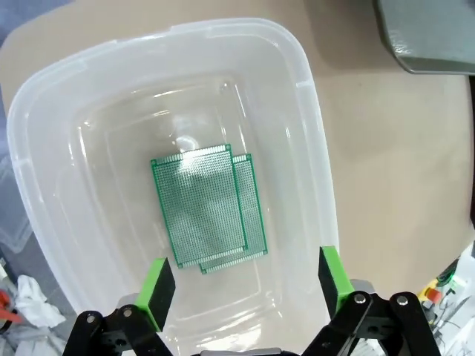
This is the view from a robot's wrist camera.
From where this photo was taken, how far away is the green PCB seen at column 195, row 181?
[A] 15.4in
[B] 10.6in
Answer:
B
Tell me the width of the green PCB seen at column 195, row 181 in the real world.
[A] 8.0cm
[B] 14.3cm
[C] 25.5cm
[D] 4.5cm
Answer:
A
